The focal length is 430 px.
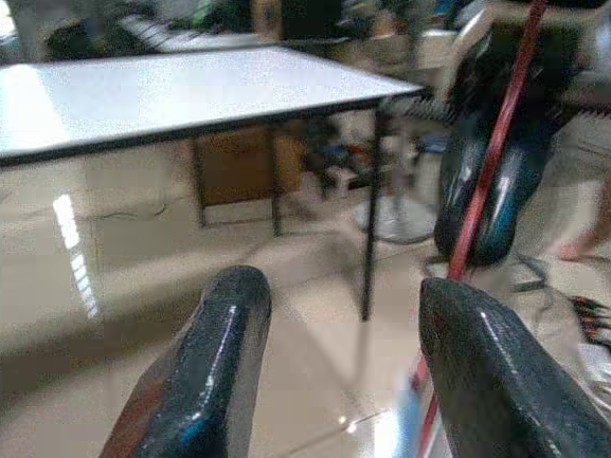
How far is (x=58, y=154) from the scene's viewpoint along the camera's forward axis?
0.65m

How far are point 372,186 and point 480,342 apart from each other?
0.98m

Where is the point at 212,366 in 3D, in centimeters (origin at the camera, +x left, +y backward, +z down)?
(1.4, -6.2, 2.0)

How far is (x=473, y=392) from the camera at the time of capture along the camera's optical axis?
0.229ft

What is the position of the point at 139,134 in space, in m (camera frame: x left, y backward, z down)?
(0.271, -0.702, -0.153)

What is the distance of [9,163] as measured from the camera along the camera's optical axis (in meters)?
0.62

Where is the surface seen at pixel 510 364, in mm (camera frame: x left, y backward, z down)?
(-31, -64, 21)

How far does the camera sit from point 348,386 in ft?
3.48

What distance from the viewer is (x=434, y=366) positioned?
9.0 cm

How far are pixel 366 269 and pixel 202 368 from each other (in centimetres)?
114.3

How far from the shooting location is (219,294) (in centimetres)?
8.0

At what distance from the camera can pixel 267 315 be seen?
9.3cm

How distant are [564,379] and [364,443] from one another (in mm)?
1005

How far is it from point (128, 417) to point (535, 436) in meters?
0.06

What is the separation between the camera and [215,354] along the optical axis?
2.51 inches

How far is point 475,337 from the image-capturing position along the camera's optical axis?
7.2 cm

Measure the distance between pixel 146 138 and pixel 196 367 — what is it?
0.71 meters
